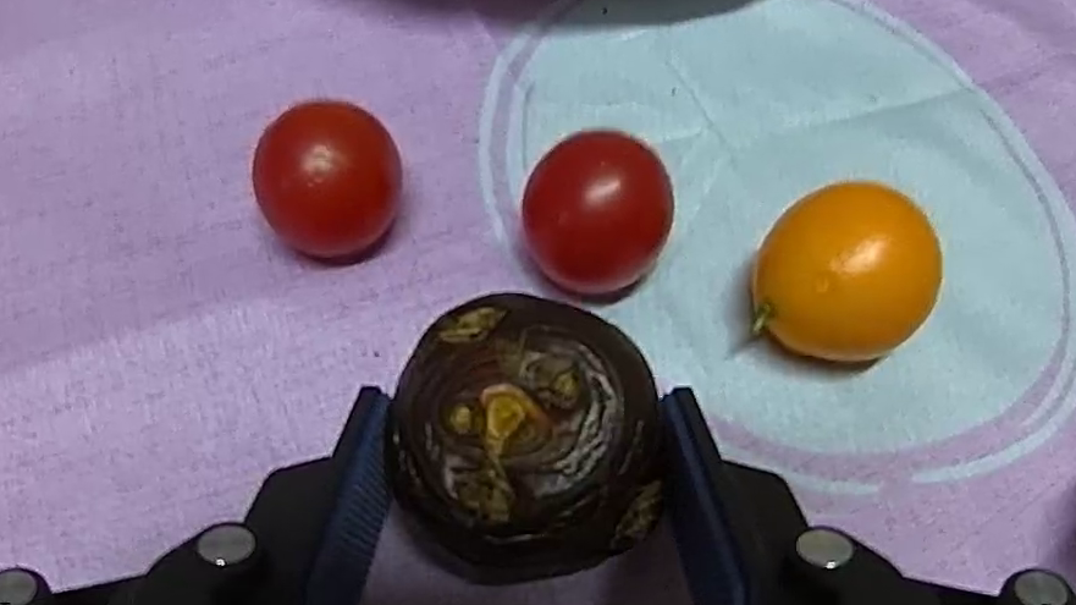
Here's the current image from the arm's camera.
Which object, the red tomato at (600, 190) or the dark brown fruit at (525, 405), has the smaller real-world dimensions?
the red tomato
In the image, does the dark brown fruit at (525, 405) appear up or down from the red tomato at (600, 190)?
down
